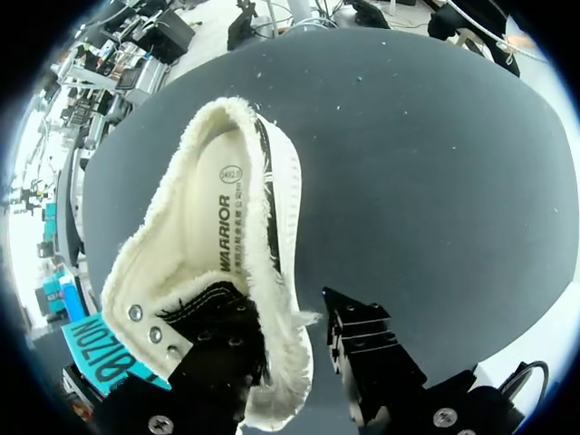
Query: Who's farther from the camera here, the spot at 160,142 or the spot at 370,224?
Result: spot at 160,142
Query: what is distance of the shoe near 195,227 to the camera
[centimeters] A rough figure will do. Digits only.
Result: 11
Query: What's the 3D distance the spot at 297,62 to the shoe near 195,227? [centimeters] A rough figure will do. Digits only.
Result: 16
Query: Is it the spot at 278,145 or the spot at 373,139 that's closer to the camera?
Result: spot at 278,145
